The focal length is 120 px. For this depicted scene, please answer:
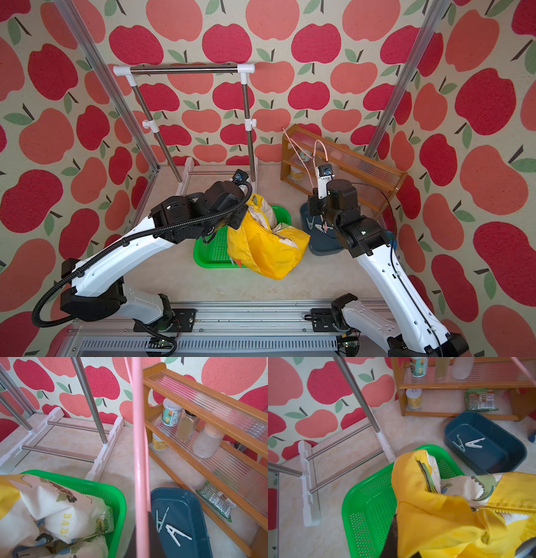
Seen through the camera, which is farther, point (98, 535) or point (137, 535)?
point (98, 535)

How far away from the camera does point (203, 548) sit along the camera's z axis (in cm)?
31.6

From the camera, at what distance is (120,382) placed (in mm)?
515

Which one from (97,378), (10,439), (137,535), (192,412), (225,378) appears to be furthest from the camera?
(10,439)

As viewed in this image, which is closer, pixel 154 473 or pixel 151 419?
pixel 151 419

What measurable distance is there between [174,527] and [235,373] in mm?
538

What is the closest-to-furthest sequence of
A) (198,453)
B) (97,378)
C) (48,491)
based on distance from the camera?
(48,491) → (198,453) → (97,378)

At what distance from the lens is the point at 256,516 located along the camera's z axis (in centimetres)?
23.9

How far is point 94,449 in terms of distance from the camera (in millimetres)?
576

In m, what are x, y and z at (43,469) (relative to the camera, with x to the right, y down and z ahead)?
(-0.373, 0.046, 0.530)

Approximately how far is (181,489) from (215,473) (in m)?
0.11

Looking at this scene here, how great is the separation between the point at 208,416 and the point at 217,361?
1.025ft

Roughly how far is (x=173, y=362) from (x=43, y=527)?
55.8 cm

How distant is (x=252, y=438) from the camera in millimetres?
186

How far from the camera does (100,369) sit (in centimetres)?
50.0

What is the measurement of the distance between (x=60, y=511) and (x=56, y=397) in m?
0.67

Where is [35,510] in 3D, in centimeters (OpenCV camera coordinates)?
(-13.8, 6.9, 18.3)

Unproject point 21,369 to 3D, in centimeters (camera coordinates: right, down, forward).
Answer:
(-53.5, -39.2, 59.2)

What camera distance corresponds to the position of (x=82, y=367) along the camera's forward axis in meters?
0.30

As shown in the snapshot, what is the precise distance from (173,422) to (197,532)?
33.1 cm

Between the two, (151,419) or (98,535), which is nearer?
(98,535)

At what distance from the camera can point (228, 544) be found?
34.5 cm

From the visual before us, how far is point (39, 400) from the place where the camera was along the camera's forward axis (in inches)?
28.02
